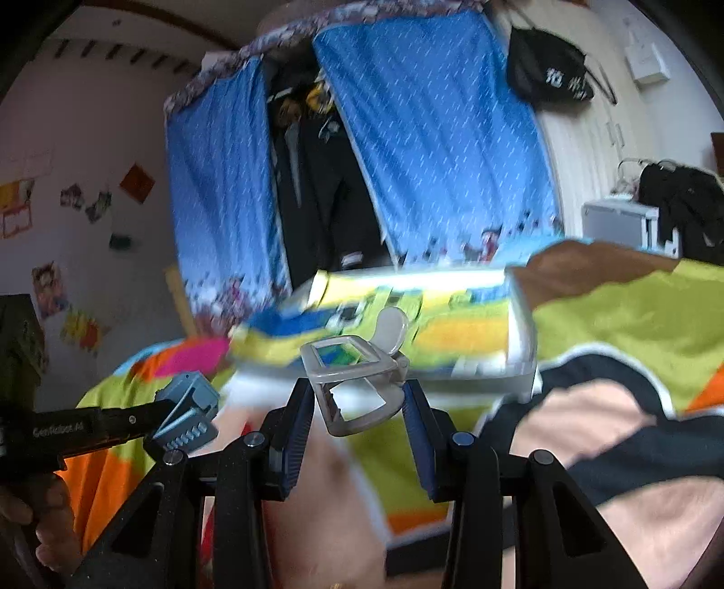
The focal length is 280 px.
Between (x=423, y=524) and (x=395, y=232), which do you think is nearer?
(x=423, y=524)

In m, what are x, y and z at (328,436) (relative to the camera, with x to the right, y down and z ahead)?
(-0.028, 0.115, 0.246)

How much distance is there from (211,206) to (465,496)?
132.2 centimetres

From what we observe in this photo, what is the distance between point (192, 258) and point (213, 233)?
0.182m

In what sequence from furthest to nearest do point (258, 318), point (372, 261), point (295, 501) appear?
point (372, 261)
point (258, 318)
point (295, 501)

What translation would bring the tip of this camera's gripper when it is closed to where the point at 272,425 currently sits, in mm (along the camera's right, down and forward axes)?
(-31, 2, -40)

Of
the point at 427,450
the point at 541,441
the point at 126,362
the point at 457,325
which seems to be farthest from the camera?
the point at 126,362

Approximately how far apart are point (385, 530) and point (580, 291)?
373mm

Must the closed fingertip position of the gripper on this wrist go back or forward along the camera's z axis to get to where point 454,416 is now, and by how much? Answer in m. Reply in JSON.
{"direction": "forward", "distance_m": 0.091}

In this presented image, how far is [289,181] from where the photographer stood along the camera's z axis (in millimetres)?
958

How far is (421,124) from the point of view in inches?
30.81

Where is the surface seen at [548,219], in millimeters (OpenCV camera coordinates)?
(649, -327, 742)

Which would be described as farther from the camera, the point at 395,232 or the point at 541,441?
the point at 395,232

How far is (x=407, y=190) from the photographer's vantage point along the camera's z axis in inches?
34.46

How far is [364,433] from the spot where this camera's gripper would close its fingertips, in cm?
13.0

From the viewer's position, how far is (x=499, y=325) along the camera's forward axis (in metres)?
0.311

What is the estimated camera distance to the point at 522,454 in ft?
0.554

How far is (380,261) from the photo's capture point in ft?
3.823

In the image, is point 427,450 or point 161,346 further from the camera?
point 161,346

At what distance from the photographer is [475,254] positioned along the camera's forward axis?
2.918 ft

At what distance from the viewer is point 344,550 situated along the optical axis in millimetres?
176

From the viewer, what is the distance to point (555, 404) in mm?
203

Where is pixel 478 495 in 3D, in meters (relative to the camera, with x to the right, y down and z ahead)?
(0.030, 0.045, 0.054)

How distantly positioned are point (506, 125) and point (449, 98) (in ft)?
0.725

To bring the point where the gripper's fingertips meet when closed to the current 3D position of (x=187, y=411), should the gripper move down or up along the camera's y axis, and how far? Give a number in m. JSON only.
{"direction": "down", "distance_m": 0.026}

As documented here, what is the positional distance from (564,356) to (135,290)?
255.0cm

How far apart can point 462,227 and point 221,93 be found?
1190mm
